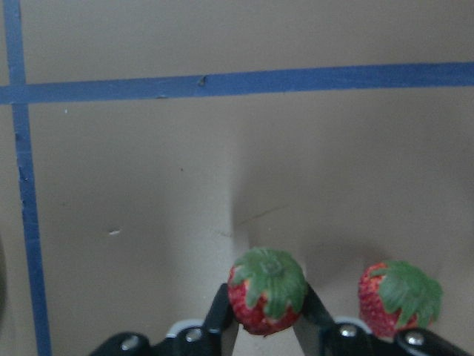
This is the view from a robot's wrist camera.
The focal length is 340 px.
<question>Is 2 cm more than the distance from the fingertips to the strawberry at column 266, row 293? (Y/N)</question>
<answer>N</answer>
